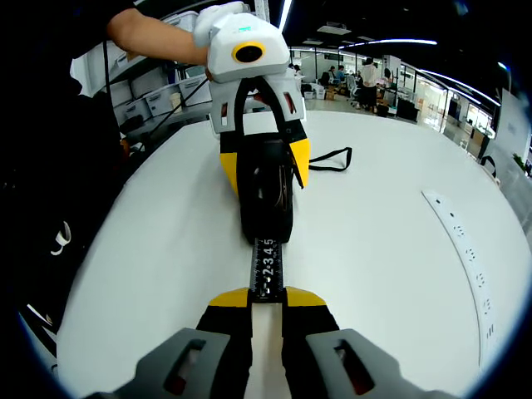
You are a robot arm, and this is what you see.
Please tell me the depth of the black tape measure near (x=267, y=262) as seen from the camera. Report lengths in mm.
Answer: 130mm.
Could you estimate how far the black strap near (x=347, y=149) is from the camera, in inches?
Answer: 9.4in.
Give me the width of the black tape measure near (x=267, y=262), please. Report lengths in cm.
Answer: 2.2cm.
